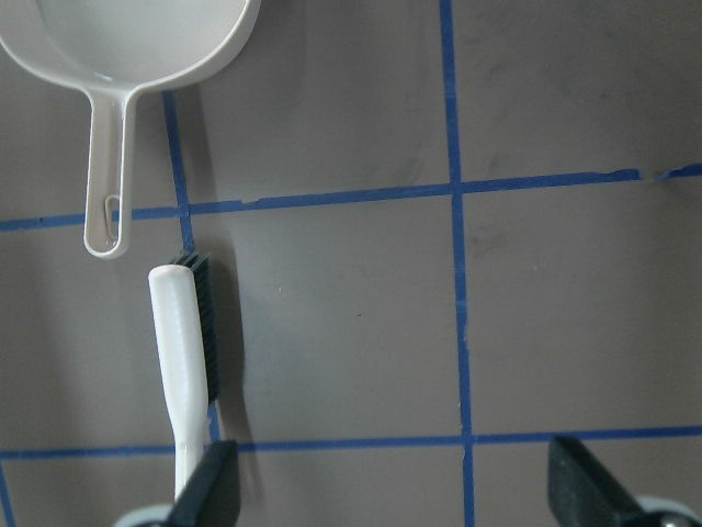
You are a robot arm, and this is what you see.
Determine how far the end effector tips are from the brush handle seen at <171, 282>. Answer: 0.307 meters
